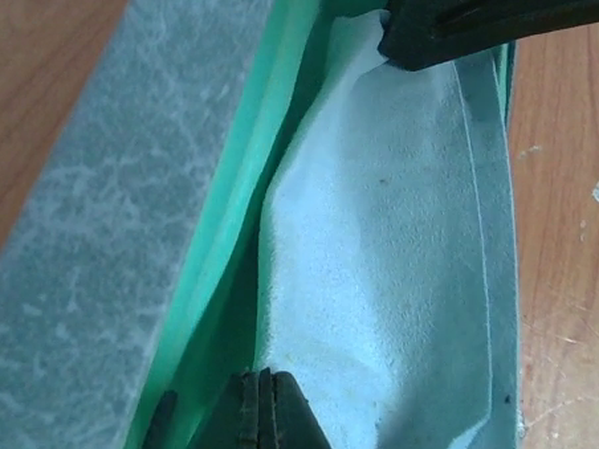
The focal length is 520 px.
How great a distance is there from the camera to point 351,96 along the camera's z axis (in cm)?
15.6

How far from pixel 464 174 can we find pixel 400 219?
2.4 centimetres

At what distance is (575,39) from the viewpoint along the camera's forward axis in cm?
20.1

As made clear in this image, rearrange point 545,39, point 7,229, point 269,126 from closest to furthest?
point 7,229, point 269,126, point 545,39

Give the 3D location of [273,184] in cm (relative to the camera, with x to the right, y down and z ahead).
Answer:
(-0.7, -1.0, 13.6)

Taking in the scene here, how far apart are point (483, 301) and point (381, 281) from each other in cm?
2.6

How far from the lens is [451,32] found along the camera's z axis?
14.9 cm

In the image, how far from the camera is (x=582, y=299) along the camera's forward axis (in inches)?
6.22

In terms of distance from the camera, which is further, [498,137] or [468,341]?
[498,137]

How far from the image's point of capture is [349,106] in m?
0.15

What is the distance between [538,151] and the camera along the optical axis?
0.577 ft

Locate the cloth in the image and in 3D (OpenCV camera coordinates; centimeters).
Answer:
(400, 268), at (2.6, 1.1, 13.6)

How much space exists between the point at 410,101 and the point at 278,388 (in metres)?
0.10

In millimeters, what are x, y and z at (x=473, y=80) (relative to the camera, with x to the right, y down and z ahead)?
(53, -45, 164)

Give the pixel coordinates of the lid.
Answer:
[96, 228]

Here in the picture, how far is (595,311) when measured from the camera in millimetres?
157

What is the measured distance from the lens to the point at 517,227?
162 mm

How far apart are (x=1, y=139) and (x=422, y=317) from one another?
0.12m

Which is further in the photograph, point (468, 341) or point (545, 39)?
point (545, 39)
